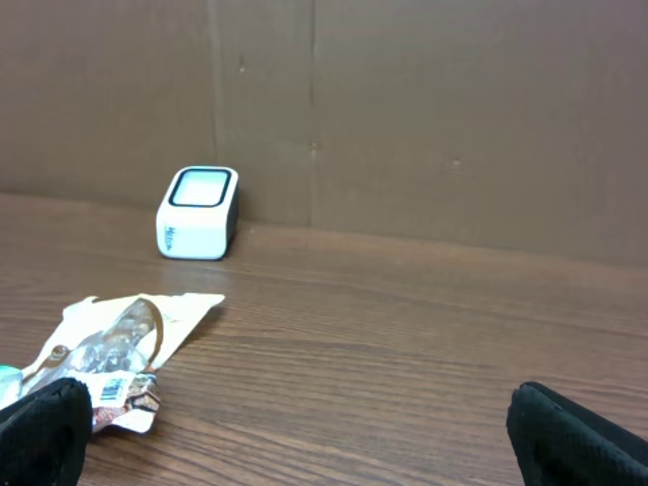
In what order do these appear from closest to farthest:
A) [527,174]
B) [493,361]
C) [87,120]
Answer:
[493,361], [527,174], [87,120]

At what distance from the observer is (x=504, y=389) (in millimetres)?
369

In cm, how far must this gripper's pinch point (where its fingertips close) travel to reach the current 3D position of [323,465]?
23.2

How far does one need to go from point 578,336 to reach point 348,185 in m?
0.333

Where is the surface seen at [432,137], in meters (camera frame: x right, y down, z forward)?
(0.140, -0.138, 0.574)

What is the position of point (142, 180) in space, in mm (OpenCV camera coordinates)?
(-298, -103, 703)

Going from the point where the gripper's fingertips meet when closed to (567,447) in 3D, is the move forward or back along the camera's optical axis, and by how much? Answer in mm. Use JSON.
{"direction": "back", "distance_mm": 18}

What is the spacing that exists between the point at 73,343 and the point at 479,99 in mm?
514

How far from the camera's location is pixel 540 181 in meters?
0.568

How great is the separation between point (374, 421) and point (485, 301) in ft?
0.734

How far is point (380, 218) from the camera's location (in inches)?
25.08

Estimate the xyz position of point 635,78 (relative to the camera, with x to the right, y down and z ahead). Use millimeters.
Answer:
(346, -183, 500)

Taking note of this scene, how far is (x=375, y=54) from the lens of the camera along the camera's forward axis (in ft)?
1.798

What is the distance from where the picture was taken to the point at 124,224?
2.141 feet

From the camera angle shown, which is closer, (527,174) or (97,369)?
(97,369)

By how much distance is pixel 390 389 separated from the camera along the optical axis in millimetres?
364

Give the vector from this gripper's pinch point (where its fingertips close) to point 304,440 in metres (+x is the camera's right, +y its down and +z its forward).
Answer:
(-0.009, 0.107, 0.219)

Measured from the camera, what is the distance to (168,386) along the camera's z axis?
35.3 cm

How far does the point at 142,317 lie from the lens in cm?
39.5

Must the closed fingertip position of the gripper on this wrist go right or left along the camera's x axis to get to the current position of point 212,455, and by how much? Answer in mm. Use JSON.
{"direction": "left", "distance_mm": 72}

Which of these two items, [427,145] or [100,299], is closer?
[100,299]

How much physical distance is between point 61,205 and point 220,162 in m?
0.299

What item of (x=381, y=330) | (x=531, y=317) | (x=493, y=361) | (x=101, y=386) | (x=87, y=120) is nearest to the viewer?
(x=101, y=386)

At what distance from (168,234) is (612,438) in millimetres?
530

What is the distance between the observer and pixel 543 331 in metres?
0.444

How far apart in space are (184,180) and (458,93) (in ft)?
1.216

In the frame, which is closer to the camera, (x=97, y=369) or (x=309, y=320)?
(x=97, y=369)
